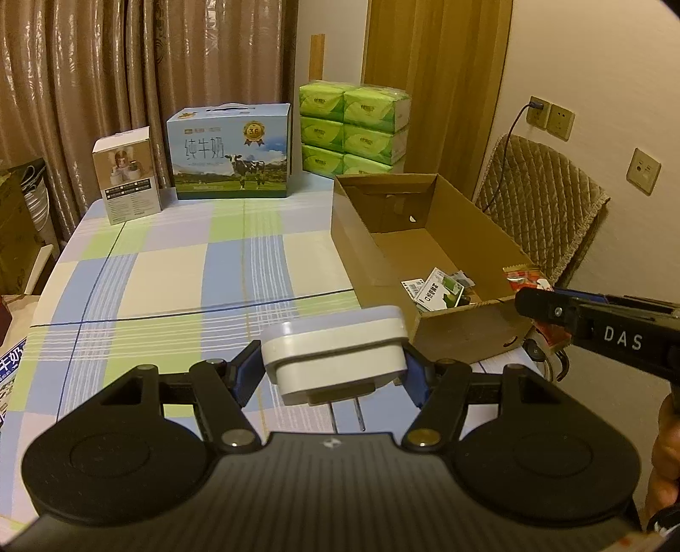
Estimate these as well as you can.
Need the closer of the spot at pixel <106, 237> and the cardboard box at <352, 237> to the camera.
The nearer one is the cardboard box at <352, 237>.
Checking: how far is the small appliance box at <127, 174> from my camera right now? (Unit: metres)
It's 0.549 metres away.
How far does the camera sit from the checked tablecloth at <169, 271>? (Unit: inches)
Estimated at 19.8 inches.
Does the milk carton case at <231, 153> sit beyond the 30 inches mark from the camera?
no
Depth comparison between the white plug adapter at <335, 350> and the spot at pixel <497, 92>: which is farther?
The spot at pixel <497, 92>, it's more distant.
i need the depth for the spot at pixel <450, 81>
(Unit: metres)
0.768 metres or so.
